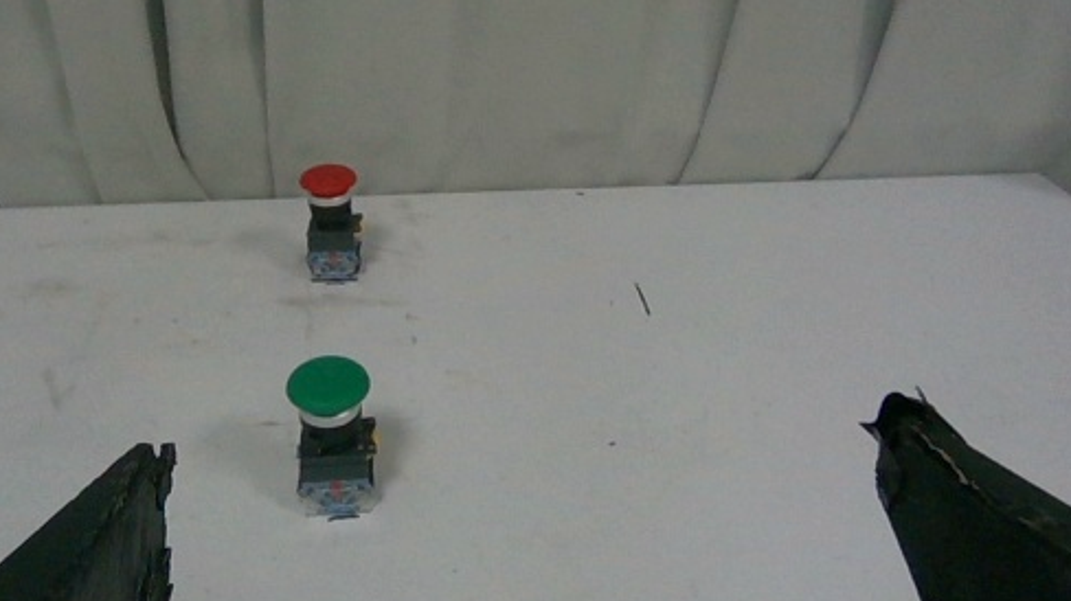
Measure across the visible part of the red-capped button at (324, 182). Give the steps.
Actual size ≈ 3.8 cm
Edges: (299, 182), (356, 182)
Apparent size = 356 − 299 = 57 px
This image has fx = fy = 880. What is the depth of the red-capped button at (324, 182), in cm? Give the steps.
Distance from the camera = focal length × actual size / apparent size = 880 × 3.8 / 57 = 58.7 cm
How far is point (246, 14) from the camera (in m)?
0.616
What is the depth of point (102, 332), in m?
0.567
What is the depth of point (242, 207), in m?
0.706
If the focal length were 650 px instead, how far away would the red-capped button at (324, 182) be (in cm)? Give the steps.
Distance from the camera = focal length × actual size / apparent size = 650 × 3.8 / 57 = 43.3 cm
